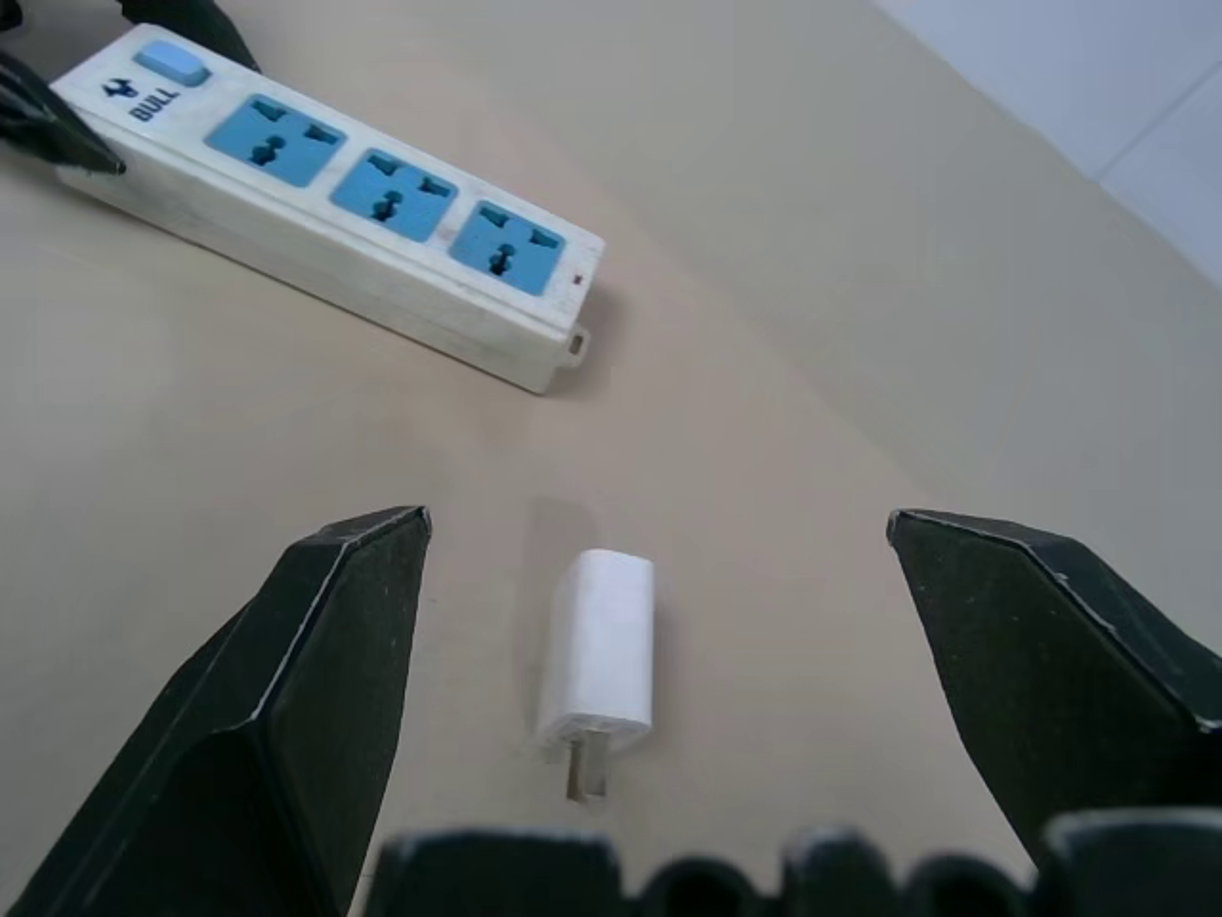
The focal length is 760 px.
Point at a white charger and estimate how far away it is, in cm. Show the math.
Location: (604, 648)
Edges: (587, 798), (609, 551)
Apparent size = sqrt((609 - 587)^2 + (798 - 551)^2) = 248 px
Physical size ≈ 6.5 cm
Depth = focal length * physical size / apparent size = 760 * 6.5 / 248 = 19.9 cm
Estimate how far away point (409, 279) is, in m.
0.244
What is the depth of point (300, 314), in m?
0.253
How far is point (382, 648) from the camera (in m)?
0.084
